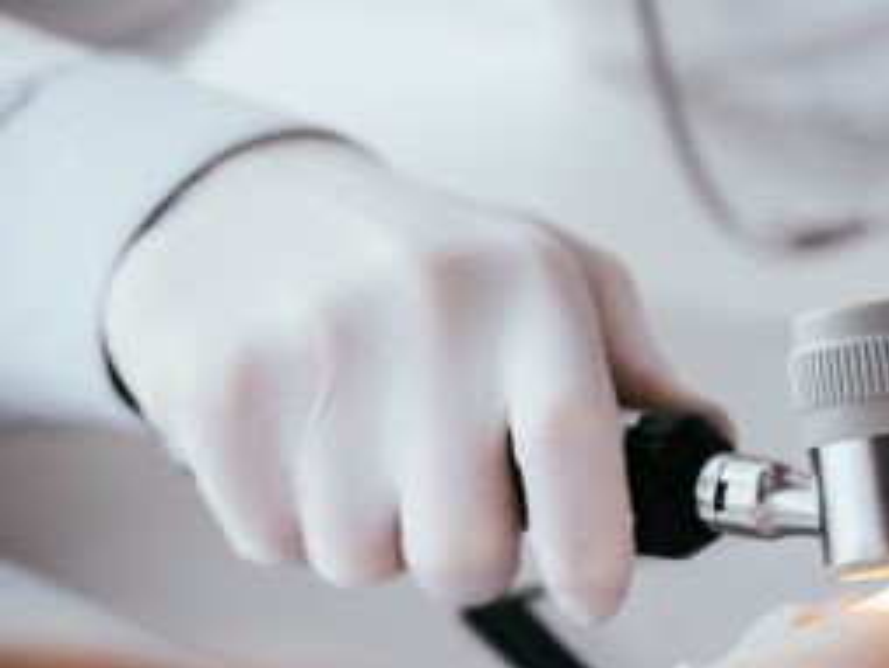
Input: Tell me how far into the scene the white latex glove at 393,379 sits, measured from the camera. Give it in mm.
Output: 679
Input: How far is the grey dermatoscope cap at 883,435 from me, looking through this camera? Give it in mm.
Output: 603
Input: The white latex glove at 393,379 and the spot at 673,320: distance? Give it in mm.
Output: 271
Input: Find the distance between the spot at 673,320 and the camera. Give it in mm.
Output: 943
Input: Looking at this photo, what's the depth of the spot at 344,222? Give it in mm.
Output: 708
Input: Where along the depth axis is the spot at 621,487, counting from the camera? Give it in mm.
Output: 653
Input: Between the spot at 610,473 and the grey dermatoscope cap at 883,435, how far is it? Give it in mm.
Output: 75
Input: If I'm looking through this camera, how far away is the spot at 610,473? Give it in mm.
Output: 652
